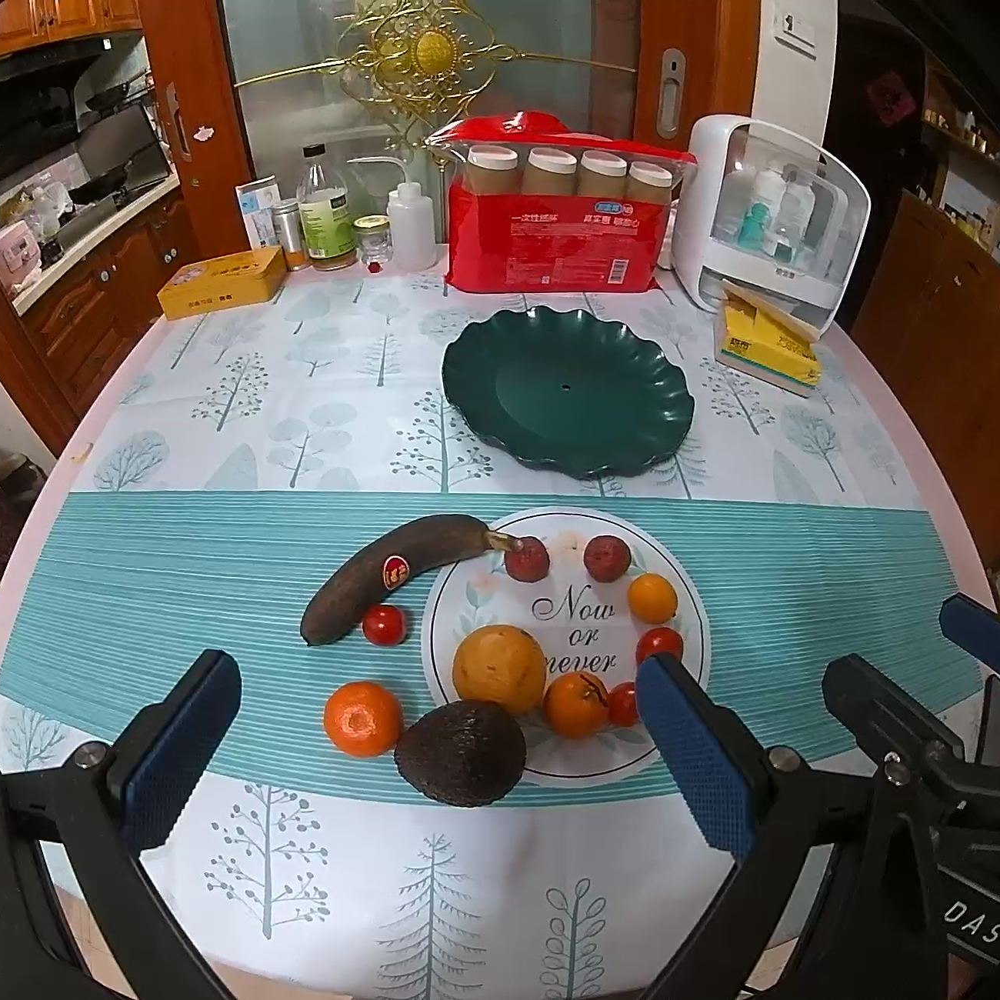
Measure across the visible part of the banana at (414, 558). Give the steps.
Real size ≈ 13.4 cm
Opposite edges: (303, 616), (483, 523)
Size in the image = sqrt((483 - 303)^2 + (616 - 523)^2) = 203 px
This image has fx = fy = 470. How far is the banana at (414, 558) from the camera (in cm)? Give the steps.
Distance from the camera = focal length * real size / size in the image = 470 * 13.4 / 203 = 31.0 cm
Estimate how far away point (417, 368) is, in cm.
46.6
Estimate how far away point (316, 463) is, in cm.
39.7
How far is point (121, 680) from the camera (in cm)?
28.8
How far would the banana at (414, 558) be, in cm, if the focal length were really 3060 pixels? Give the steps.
Distance from the camera = focal length * real size / size in the image = 3060 * 13.4 / 203 = 202.0 cm
